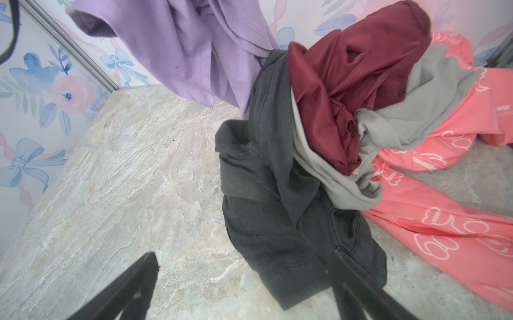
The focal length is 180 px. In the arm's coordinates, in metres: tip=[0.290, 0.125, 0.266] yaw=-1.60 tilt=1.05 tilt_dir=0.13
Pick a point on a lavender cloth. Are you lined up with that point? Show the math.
Lavender cloth: pixel (186, 34)
Where the gripper would land if lowered vertically: (279, 274)
Offset right in the picture ~ -0.045 m
Offset up in the picture ~ 0.181 m
Picture right, in the arm's axes = (cos(yaw), sin(yaw)) = (cos(-1.60), sin(-1.60)) = (-0.029, -1.000)
Picture up, in the arm's axes = (-sin(yaw), cos(yaw)) = (1.000, -0.029)
Move = offset right * picture right + offset up * picture up = -0.045 * (-0.029, -1.000) + 0.181 * (1.000, -0.029) = (0.182, 0.040) m
Target = tip + move = (0.290, 0.125) + (0.182, 0.040) = (0.472, 0.165) m
Distance to move = sqrt(0.182**2 + 0.040**2) = 0.186 m
Lined up (within 0.02 m)? 0.186 >= 0.02, so no
